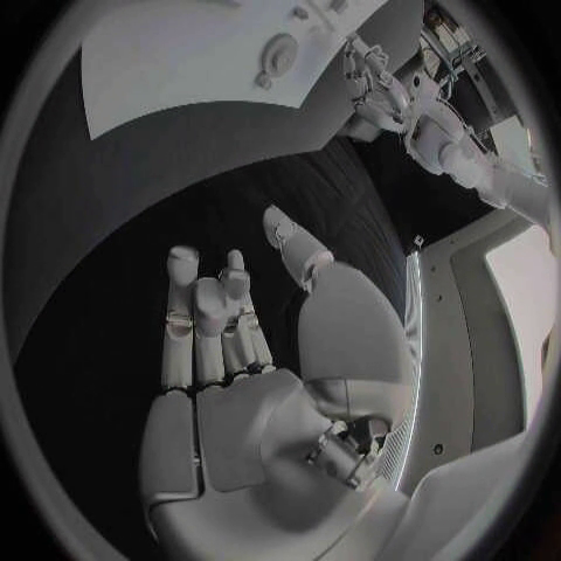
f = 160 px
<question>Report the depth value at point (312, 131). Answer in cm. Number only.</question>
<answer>46.7</answer>
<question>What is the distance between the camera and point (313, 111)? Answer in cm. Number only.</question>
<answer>35.1</answer>
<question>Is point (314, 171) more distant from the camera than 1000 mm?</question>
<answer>yes</answer>
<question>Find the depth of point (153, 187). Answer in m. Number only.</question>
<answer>0.202</answer>
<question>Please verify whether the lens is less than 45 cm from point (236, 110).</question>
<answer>yes</answer>
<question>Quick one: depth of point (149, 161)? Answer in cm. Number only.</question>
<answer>15.9</answer>
